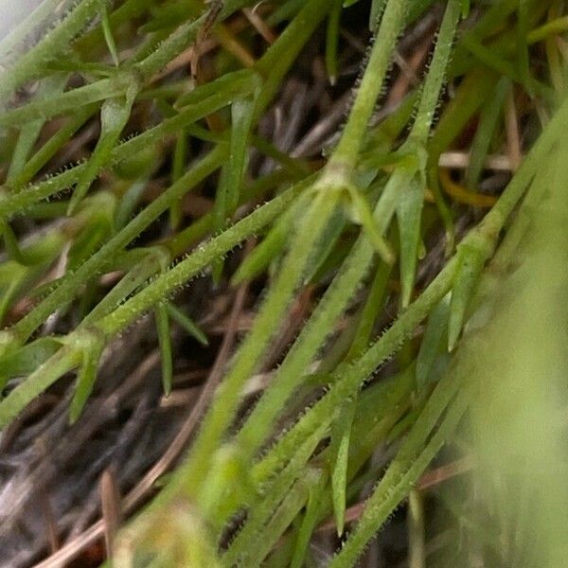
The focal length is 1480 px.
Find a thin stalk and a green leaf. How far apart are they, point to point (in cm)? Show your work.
Thin stalk: pixel (115, 245), depth ≈ 7.8 cm
Green leaf: pixel (232, 169), depth ≈ 8.1 cm
Offset in the image plane ≈ 0.7 cm
Depth offset = 8.1 - 7.8 = 0.3 cm
Straight-line distance = √(offset in the image plane² + depth offset²) = √(0.7² + 0.3²) = 0.8 cm
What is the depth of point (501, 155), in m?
0.09
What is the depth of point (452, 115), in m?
0.09
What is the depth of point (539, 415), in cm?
5.1
